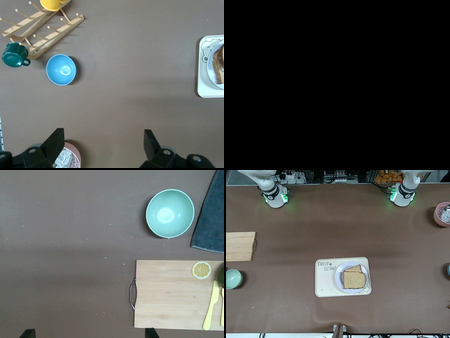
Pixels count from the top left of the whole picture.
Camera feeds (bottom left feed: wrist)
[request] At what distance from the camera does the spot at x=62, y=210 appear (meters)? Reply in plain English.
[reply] Seen from the camera, the spot at x=62, y=210 lies at a depth of 0.589 meters.
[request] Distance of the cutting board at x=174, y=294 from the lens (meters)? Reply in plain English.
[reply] In camera coordinates, the cutting board at x=174, y=294 has a depth of 0.605 meters.
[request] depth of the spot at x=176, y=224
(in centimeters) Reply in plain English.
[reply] Measured from the camera, the spot at x=176, y=224 is 56.5 centimeters away.
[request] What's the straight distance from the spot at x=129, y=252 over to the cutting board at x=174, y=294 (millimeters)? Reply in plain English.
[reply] Measured point to point, the spot at x=129, y=252 and the cutting board at x=174, y=294 are 200 millimeters apart.
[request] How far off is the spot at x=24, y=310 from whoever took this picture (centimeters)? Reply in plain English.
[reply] The estimated depth of the spot at x=24, y=310 from the camera is 64.2 centimeters.
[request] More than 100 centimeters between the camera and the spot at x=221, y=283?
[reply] nope
